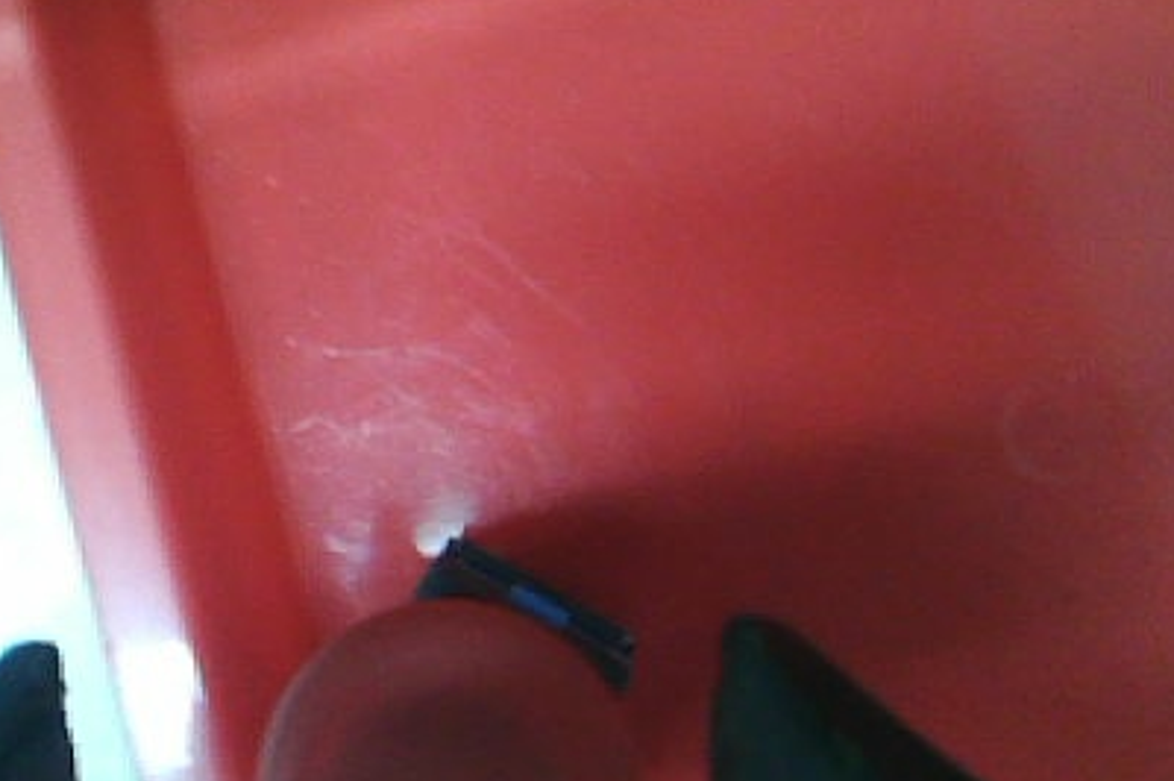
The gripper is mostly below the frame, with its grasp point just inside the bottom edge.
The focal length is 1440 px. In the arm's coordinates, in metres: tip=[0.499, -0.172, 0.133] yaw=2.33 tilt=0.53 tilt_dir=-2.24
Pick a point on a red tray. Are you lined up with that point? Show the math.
Red tray: pixel (776, 192)
Spot straight below the gripper: (441, 718)
Offset right in the picture ≈ 0.047 m
Offset up in the picture ≈ 0.068 m
Picture right, in the arm's axes = (cos(yaw), sin(yaw)) = (cos(2.33), sin(2.33)) = (-0.688, 0.725)
Picture up, in the arm's axes = (-sin(yaw), cos(yaw)) = (-0.725, -0.688)
Move = offset right × picture right + offset up × picture up = 0.047 × (-0.688, 0.725) + 0.068 × (-0.725, -0.688) = (-0.082, -0.013) m
Goal = tip + move = (0.499, -0.172) + (-0.082, -0.013) = (0.417, -0.185) m
Length of the move = √((-0.082)² + (-0.013)²) = 0.083 m
Lined up (within 0.02 m)? 0.083 ≥ 0.02, so no
